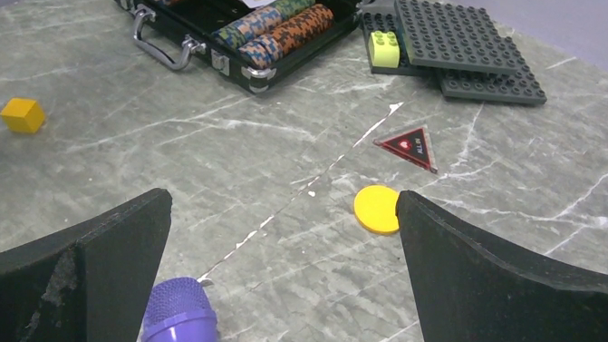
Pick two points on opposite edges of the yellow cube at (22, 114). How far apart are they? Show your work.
True span ~ 3.3 cm
Opposite edges: (20, 131), (24, 99)
Span in the image = sqrt((24 - 20)**2 + (131 - 99)**2) = 32 px
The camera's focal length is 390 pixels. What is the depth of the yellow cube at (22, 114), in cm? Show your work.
Distance from the camera = focal length * true span / span in the image = 390 * 3.3 / 32 = 40.2 cm
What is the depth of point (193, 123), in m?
0.424
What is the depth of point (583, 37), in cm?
54.7
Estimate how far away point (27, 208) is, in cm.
34.4
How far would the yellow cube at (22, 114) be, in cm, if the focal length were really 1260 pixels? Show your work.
Distance from the camera = focal length * true span / span in the image = 1260 * 3.3 / 32 = 129.9 cm
